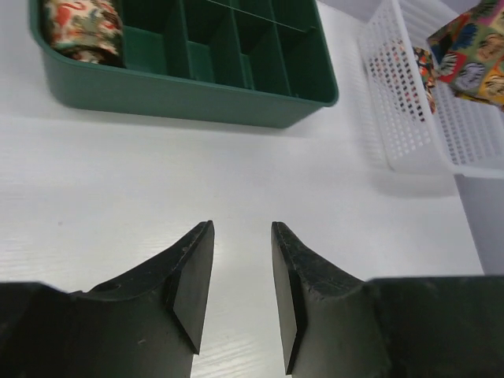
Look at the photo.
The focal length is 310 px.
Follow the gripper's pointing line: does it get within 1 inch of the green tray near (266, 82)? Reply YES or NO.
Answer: NO
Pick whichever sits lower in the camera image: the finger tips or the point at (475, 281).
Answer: the point at (475, 281)
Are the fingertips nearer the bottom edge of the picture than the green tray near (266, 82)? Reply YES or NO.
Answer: YES
